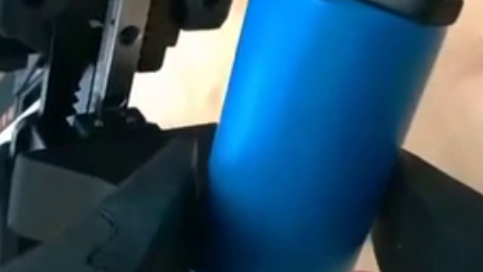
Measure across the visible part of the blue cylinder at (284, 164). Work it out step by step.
True size ≈ 2.8 cm
Edges: (215, 138), (379, 201)
Apparent size = √((379 - 215)² + (201 - 138)²) = 176 px
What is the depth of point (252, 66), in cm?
8.2
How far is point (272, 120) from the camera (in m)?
0.081
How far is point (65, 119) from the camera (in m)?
0.153
